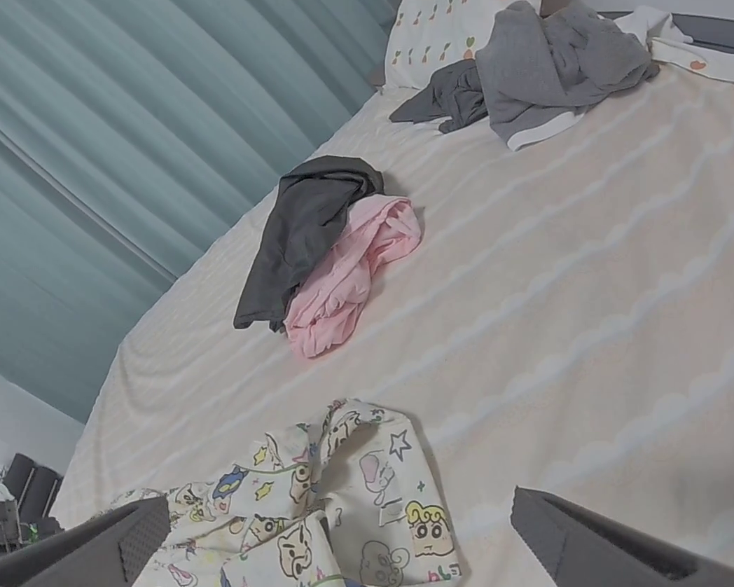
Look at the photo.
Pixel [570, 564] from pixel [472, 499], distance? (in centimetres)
18.7 cm
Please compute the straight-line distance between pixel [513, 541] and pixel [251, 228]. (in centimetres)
110.9 cm
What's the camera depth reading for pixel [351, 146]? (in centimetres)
93.8 cm
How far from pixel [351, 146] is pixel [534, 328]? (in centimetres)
79.1 cm
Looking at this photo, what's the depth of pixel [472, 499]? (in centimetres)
22.8 cm
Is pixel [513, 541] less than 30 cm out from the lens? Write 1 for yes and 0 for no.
1
